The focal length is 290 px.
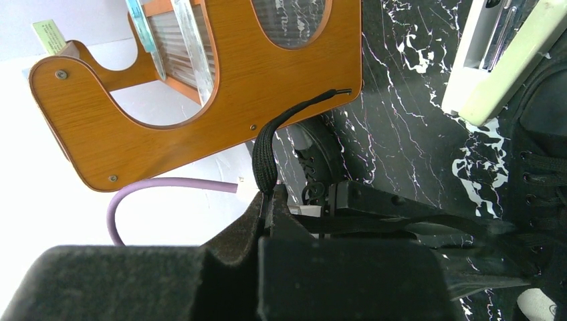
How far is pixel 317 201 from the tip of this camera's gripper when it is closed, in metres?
0.312

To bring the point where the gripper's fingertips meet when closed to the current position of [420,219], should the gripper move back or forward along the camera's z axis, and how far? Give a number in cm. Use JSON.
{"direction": "forward", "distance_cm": 6.0}

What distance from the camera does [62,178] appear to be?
2.160 ft

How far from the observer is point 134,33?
0.609 meters

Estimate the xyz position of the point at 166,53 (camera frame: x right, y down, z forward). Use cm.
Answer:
(-19.9, -18.6, 49.0)

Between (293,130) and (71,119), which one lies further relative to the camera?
(293,130)

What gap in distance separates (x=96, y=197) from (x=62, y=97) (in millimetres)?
572

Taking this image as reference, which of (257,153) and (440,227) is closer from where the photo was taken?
(257,153)

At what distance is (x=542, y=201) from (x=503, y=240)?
42mm

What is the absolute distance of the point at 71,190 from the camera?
662mm

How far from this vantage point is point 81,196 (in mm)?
668

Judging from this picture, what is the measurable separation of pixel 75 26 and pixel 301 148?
57.3cm

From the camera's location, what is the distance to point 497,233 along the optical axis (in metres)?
0.205

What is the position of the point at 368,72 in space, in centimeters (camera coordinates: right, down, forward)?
(10.1, -10.8, 34.3)

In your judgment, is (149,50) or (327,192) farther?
(149,50)

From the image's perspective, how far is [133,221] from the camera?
0.705 m

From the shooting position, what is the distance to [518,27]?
0.627ft

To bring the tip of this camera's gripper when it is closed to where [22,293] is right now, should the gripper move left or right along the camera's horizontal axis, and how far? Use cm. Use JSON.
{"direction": "left", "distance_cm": 2.0}

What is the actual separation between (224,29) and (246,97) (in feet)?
0.206

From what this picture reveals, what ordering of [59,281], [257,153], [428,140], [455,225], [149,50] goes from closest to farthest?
[59,281] < [257,153] < [455,225] < [428,140] < [149,50]

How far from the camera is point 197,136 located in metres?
0.268

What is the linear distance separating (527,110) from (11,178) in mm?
871

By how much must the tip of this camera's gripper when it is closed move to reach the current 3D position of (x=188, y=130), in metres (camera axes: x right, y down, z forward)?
(-0.078, -0.048, 0.112)

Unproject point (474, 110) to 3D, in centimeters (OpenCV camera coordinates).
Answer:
(15.3, -4.2, 23.0)

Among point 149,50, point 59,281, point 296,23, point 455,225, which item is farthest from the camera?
point 149,50

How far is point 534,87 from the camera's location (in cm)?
18.0

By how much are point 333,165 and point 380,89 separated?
0.141m
